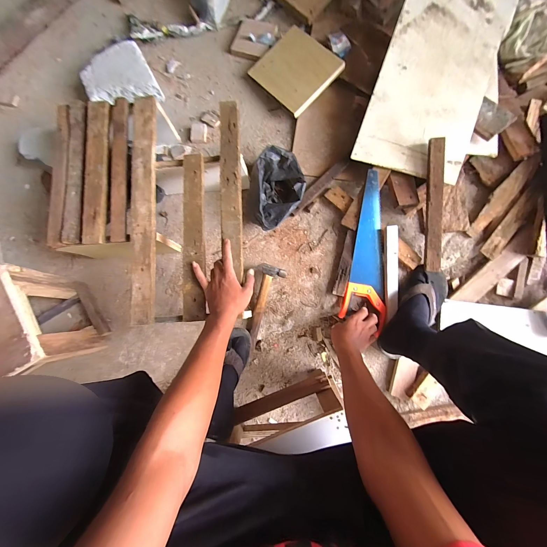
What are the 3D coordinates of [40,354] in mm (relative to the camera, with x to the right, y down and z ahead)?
(-460, 160, 504)

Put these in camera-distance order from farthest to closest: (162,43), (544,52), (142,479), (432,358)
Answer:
(162,43), (544,52), (432,358), (142,479)

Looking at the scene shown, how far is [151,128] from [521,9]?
3.213 feet

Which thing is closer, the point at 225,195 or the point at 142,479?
the point at 142,479

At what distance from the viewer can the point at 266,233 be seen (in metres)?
0.734

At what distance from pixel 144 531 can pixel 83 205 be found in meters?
0.631

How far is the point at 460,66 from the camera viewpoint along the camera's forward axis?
0.648 meters

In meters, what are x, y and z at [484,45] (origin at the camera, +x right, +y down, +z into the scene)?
(0.534, -0.576, 0.645)

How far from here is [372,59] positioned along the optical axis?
0.735m

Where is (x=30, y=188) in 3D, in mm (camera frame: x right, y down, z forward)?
(-758, -266, 796)

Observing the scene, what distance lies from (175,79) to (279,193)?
52.3 centimetres

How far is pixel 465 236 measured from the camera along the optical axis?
69.7 centimetres

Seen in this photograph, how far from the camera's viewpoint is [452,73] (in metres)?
0.649

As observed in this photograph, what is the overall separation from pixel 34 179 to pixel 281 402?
3.275 feet

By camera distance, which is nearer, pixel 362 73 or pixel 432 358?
pixel 432 358

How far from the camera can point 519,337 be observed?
2.131 feet

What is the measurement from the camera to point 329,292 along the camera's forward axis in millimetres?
702

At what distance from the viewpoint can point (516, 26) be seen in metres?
0.672

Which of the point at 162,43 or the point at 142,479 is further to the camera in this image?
the point at 162,43

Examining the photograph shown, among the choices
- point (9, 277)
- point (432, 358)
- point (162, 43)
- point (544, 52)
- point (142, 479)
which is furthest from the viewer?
point (162, 43)

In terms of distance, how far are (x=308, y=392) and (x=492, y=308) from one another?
525mm

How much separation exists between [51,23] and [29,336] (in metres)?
1.068

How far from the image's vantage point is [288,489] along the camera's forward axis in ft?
1.076
